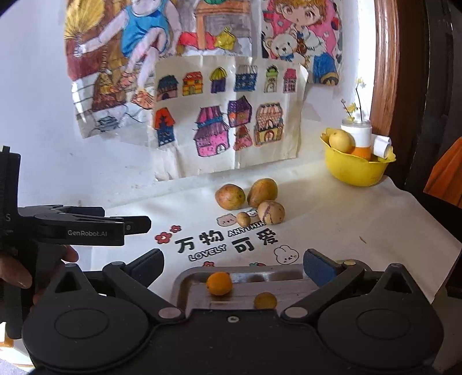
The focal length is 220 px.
<question>Suppose the left side of the image were blacked out. Would the yellow fruit seen at (341, 140) be hidden?
[1] no
[2] yes</question>
<answer>[1] no</answer>
<question>If x were measured leftward from the right edge, which of the white printed cloth seen at (346, 225) and the image centre would have the higher x, the object or the centre?
[1] the object
[2] the centre</question>
<answer>[2] the centre</answer>
<question>If you ran np.flipud on the photo, which side would the white printed cloth seen at (346, 225) appear on, left or right?
[1] left
[2] right</question>
<answer>[2] right</answer>
<question>If the left half of the photo were blacked out, could you still see the part of the yellow bowl seen at (352, 172)?
[1] yes
[2] no</question>
<answer>[1] yes</answer>
